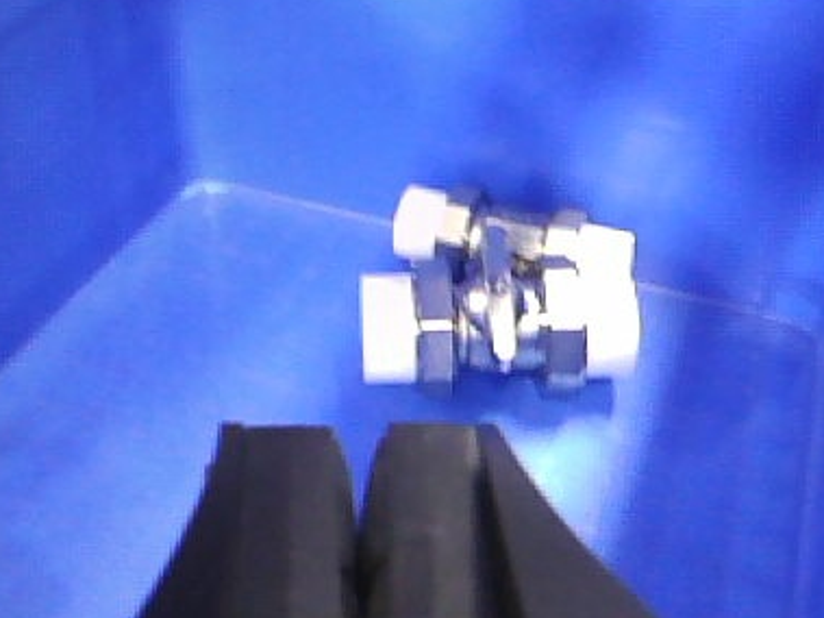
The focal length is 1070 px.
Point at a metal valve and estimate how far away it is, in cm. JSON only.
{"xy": [512, 290], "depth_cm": 40.2}
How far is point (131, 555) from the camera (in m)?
0.347
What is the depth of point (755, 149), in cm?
40.8
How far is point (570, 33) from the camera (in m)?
0.413
